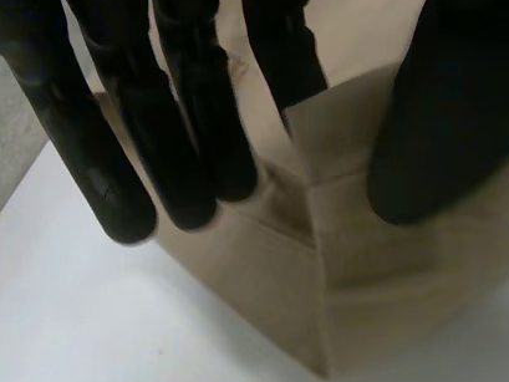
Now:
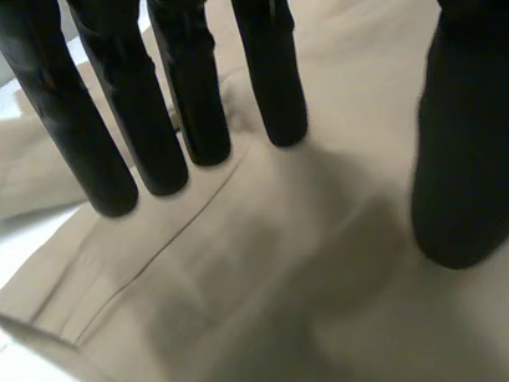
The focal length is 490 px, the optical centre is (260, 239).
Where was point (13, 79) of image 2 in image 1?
[26, 173]
